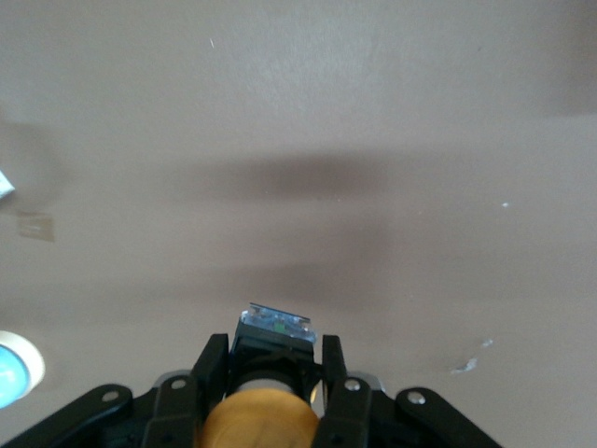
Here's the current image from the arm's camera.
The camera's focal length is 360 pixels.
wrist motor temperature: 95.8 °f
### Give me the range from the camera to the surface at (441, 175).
Approximately 254 mm

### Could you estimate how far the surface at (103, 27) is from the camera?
Approximately 237 mm

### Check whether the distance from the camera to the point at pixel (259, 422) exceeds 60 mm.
Yes

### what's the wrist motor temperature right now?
it's reading 95.8 °f.

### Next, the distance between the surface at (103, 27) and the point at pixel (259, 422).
Approximately 259 mm

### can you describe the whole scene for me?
the camera is looking at a plain greyish-beige surface with soft shadows and a few small pale specks and scraps on it. black gripper parts with silver screws reach in from the bottom, around a rounded orange-yellow object and a clear bluish piece. at the left edge there's part of a round white item with a light blue middle.

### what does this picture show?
it shows a black robot gripper with a rounded orange-yellow object at the bottom, over a mostly bare greyish surface.

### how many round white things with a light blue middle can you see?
there's just one.

